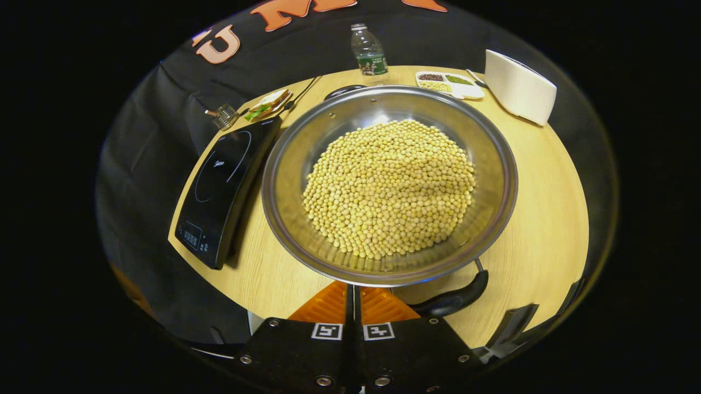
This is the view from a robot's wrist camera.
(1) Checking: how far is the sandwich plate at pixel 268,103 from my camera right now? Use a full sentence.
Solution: Measured from the camera, the sandwich plate at pixel 268,103 is 40.1 centimeters away.
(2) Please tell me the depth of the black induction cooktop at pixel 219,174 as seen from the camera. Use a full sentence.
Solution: The camera's distance to the black induction cooktop at pixel 219,174 comes out to 27.7 centimeters.
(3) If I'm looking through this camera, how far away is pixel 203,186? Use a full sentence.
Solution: Along the camera's viewing axis, pixel 203,186 is 28.3 centimeters out.
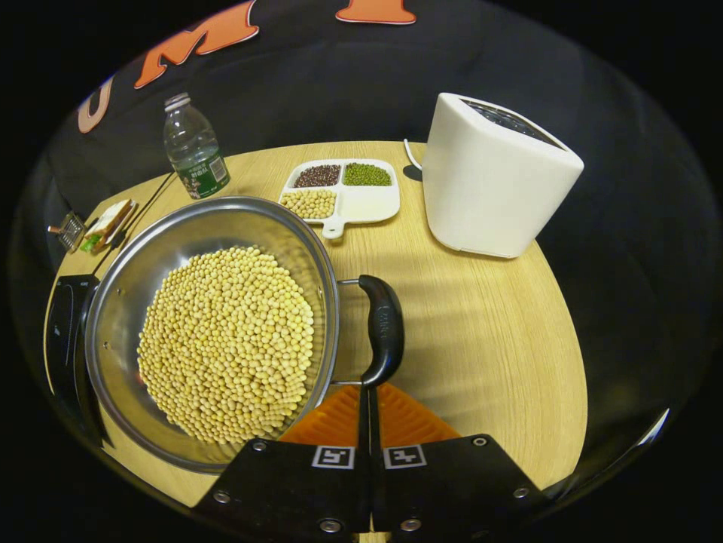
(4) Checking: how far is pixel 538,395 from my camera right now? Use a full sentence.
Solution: Measured from the camera, pixel 538,395 is 15.1 centimeters away.
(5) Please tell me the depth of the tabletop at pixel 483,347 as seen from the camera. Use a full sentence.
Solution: The camera's distance to the tabletop at pixel 483,347 comes out to 18.6 centimeters.
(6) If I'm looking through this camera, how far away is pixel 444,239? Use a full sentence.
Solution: Along the camera's viewing axis, pixel 444,239 is 23.4 centimeters out.
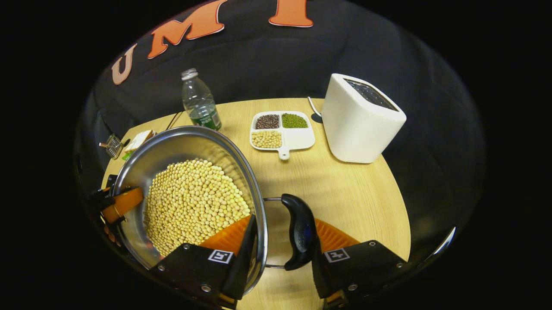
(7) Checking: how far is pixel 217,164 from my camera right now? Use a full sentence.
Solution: Measured from the camera, pixel 217,164 is 19.4 centimeters away.
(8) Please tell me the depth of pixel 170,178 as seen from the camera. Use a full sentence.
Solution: The camera's distance to pixel 170,178 comes out to 17.9 centimeters.
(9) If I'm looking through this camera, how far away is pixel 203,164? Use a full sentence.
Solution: Along the camera's viewing axis, pixel 203,164 is 19.7 centimeters out.
